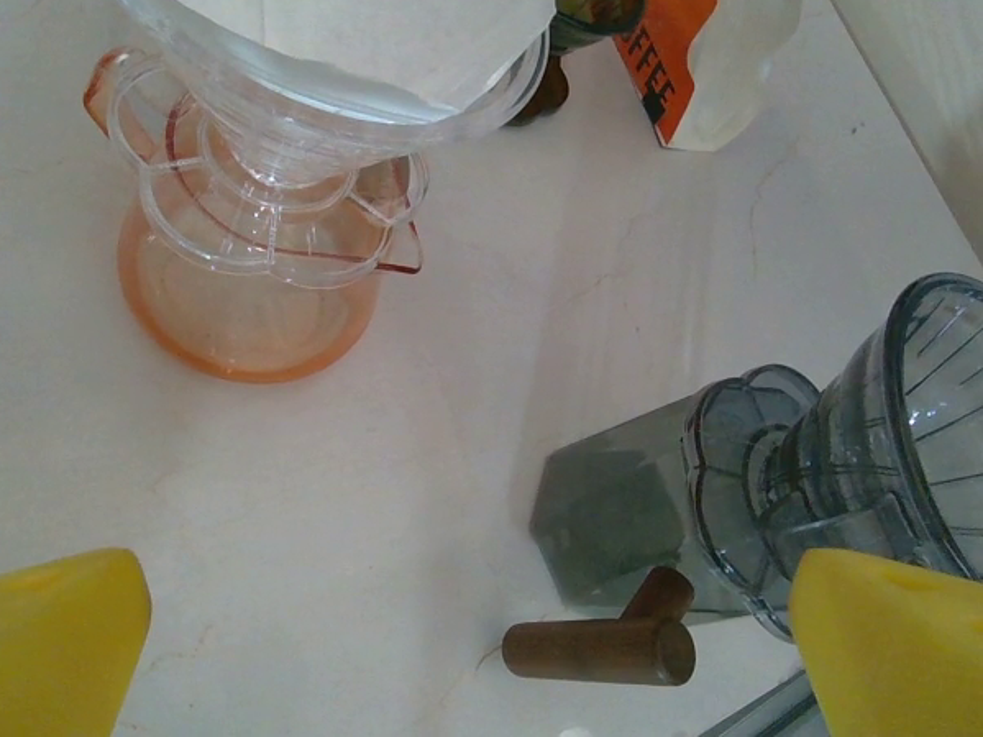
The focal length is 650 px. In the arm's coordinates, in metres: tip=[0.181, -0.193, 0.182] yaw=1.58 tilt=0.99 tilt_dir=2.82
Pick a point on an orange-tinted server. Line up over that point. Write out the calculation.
Orange-tinted server: at (245, 294)
Going straight down, the gripper lands at: (260, 632)
Gap right in the picture ≈ -0.025 m
Gap up in the picture ≈ 0.129 m
Picture right, in the arm's axes = (cos(yaw), sin(yaw)) = (cos(1.58), sin(1.58)) = (-0.009, 1.000)
Picture up, in the arm's axes = (-sin(yaw), cos(yaw)) = (-1.000, -0.009)
Move = gap right * picture right + gap up * picture up = -0.025 * (-0.009, 1.000) + 0.129 * (-1.000, -0.009) = (-0.129, -0.026) m
Target = tip + move = (0.181, -0.193) + (-0.129, -0.026) = (0.052, -0.219) m
Length of the move = sqrt((-0.129)^2 + (-0.026)^2) = 0.132 m
Lined up already (within 0.02 m)? 0.132 >= 0.02, so no
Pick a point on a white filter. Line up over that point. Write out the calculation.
White filter: at (376, 15)
Going straight down, the gripper lands at: (260, 632)
Gap right in the picture ≈ -0.022 m, ignoring height (the point only appears right of the landing spot because of the viewpoint)
Gap up in the picture ≈ 0.102 m
Picture right, in the arm's axes = (cos(yaw), sin(yaw)) = (cos(1.58), sin(1.58)) = (-0.009, 1.000)
Picture up, in the arm's axes = (-sin(yaw), cos(yaw)) = (-1.000, -0.009)
Move = gap right * picture right + gap up * picture up = -0.022 * (-0.009, 1.000) + 0.102 * (-1.000, -0.009) = (-0.102, -0.023) m
Target = tip + move = (0.181, -0.193) + (-0.102, -0.023) = (0.079, -0.216) m
Length of the move = sqrt((-0.102)^2 + (-0.023)^2) = 0.105 m
Lined up already (within 0.02 m)? 0.105 >= 0.02, so no
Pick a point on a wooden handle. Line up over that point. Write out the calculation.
Wooden handle: at (599, 647)
Going straight down, the gripper lands at: (260, 632)
Gap right in the picture ≈ 0.096 m
Gap up in the picture ≈ -0.006 m
Picture right, in the arm's axes = (cos(yaw), sin(yaw)) = (cos(1.58), sin(1.58)) = (-0.009, 1.000)
Picture up, in the arm's axes = (-sin(yaw), cos(yaw)) = (-1.000, -0.009)
Move = gap right * picture right + gap up * picture up = 0.096 * (-0.009, 1.000) + (-0.006) * (-1.000, -0.009) = (0.005, 0.096) m
Target = tip + move = (0.181, -0.193) + (0.005, 0.096) = (0.186, -0.097) m
Length of the move = sqrt(0.005^2 + 0.096^2) = 0.096 m
Lined up already (within 0.02 m)? 0.096 >= 0.02, so no
